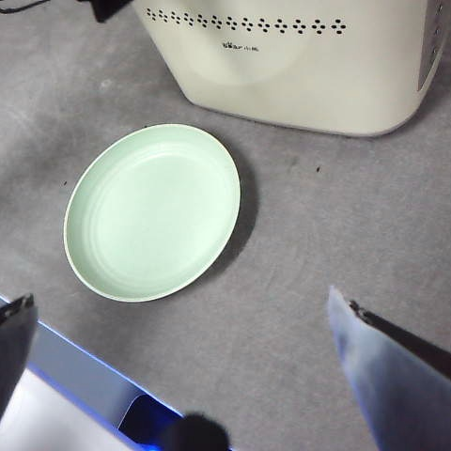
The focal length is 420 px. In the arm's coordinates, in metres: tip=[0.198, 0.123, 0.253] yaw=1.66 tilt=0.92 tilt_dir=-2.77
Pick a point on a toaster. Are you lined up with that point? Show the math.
Toaster: pixel (333, 66)
Spot straight below the gripper: (288, 398)
Offset right in the picture ≈ 0.070 m
Offset up in the picture ≈ 0.213 m
Picture right, in the arm's axes = (cos(yaw), sin(yaw)) = (cos(1.66), sin(1.66)) = (-0.089, 0.996)
Picture up, in the arm's axes = (-sin(yaw), cos(yaw)) = (-0.996, -0.089)
Move = offset right × picture right + offset up × picture up = 0.070 × (-0.089, 0.996) + 0.213 × (-0.996, -0.089) = (-0.218, 0.051) m
Goal = tip + move = (0.198, 0.123) + (-0.218, 0.051) = (-0.020, 0.174) m
Distance to move = √((-0.218)² + 0.051²) = 0.224 m
Lined up (within 0.02 m)? 0.224 ≥ 0.02, so no
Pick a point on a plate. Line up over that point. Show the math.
Plate: pixel (151, 215)
Spot straight below the gripper: (288, 398)
Offset right in the picture ≈ -0.122 m
Offset up in the picture ≈ 0.183 m
Picture right, in the arm's axes = (cos(yaw), sin(yaw)) = (cos(1.66), sin(1.66)) = (-0.089, 0.996)
Picture up, in the arm's axes = (-sin(yaw), cos(yaw)) = (-0.996, -0.089)
Move = offset right × picture right + offset up × picture up = -0.122 × (-0.089, 0.996) + 0.183 × (-0.996, -0.089) = (-0.171, -0.138) m
Goal = tip + move = (0.198, 0.123) + (-0.171, -0.138) = (0.027, -0.015) m
Distance to move = √((-0.171)² + (-0.138)²) = 0.220 m
Already lined up (within 0.02 m)? 0.220 ≥ 0.02, so no
